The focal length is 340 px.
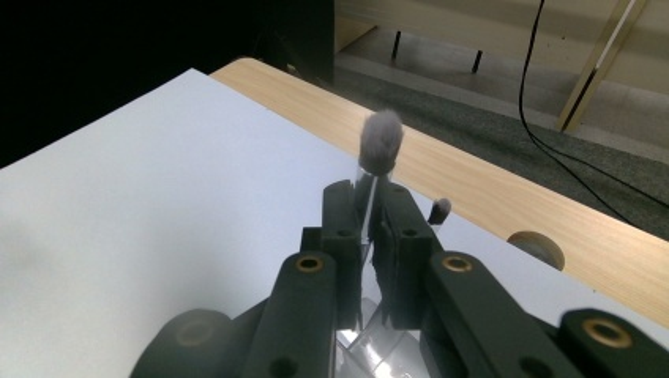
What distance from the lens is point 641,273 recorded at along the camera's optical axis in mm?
292

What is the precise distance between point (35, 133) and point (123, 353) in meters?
0.78

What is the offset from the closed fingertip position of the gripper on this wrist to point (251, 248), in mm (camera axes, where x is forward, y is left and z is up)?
(208, 85, -50)

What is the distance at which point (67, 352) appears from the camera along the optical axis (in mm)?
271

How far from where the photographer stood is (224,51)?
1.04m

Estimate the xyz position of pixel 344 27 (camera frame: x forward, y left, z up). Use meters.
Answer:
(1.858, -0.060, 0.875)

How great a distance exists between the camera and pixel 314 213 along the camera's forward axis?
34.1 cm

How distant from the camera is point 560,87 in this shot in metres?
1.54

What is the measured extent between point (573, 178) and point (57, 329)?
1.44 m

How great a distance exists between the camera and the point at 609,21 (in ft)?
3.38

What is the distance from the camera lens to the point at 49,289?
310 mm

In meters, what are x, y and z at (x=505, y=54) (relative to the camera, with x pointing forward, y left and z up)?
(1.278, -0.645, 0.503)

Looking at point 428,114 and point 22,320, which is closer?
point 22,320

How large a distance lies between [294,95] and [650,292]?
459 millimetres

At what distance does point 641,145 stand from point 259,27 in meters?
1.45

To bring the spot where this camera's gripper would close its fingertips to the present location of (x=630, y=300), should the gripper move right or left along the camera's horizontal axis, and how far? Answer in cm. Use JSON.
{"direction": "right", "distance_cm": 23.4}

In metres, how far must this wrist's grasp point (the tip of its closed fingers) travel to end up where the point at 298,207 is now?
0.24

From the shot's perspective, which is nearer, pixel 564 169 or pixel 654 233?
pixel 654 233

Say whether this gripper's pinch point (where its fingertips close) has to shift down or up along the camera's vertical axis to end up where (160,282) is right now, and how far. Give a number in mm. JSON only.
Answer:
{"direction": "down", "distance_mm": 78}

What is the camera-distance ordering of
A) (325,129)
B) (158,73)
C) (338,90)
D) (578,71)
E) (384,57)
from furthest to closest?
1. (384,57)
2. (338,90)
3. (578,71)
4. (158,73)
5. (325,129)

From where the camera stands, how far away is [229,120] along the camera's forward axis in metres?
0.45

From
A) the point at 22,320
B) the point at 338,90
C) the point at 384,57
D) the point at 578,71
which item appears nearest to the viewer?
the point at 22,320

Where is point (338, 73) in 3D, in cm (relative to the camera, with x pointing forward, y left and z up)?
(179.6, -2.4, 60.3)

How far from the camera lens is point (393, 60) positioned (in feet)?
5.96

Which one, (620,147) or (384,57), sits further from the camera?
(384,57)

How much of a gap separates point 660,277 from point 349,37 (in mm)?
1887

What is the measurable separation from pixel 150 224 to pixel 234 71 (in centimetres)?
33.2
